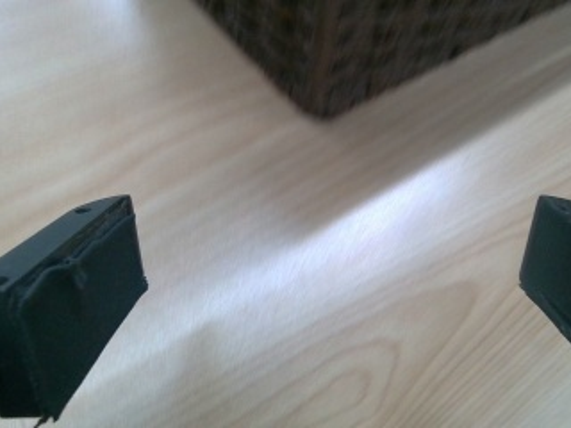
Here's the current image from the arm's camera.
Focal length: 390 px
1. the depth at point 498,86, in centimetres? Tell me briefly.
Point 498,86 is at a depth of 18.7 centimetres.
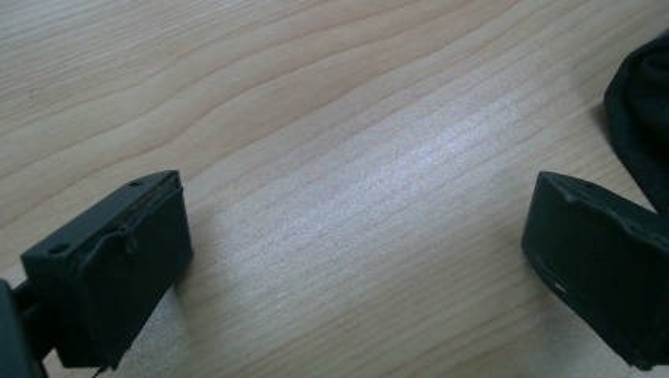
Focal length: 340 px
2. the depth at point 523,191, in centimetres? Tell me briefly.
Point 523,191 is at a depth of 10.4 centimetres.
